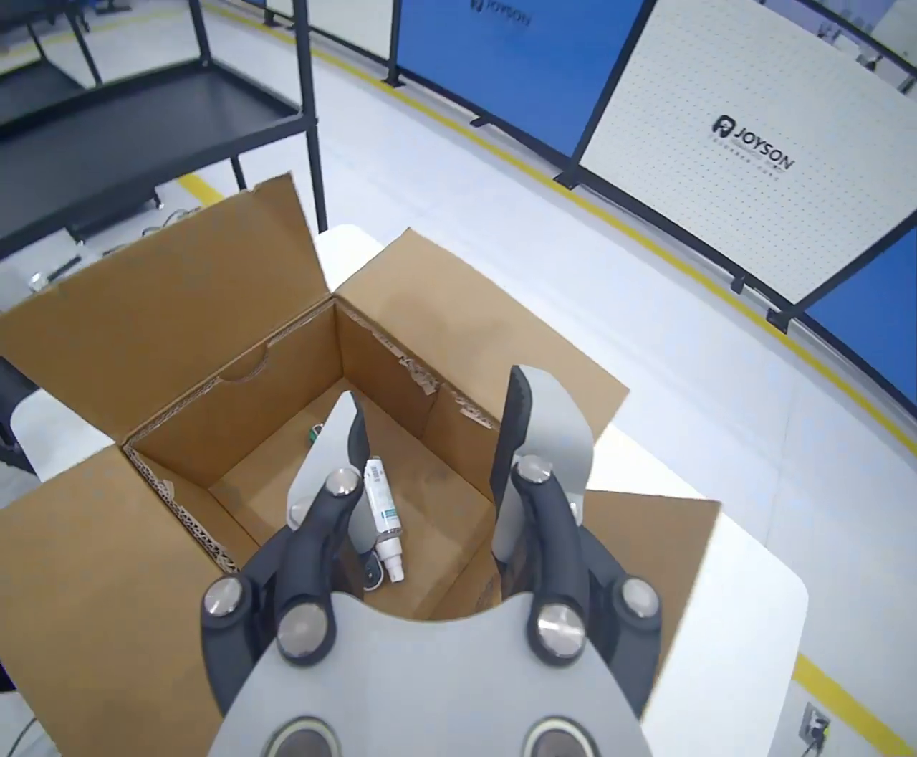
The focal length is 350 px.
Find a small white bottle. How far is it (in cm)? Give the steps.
Location: (380, 497)
Edge pixels: (374, 456), (396, 581)
Span in pixels = √((396 − 374)² + (581 − 456)²) = 127 px
True span ≈ 13.0 cm
Depth = focal length × true span / span in pixels = 350 × 13.0 / 127 = 35.8 cm
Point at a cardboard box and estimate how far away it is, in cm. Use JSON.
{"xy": [205, 345], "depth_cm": 28.9}
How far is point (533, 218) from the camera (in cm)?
186.6
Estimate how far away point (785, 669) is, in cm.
40.8
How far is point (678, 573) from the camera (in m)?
0.192
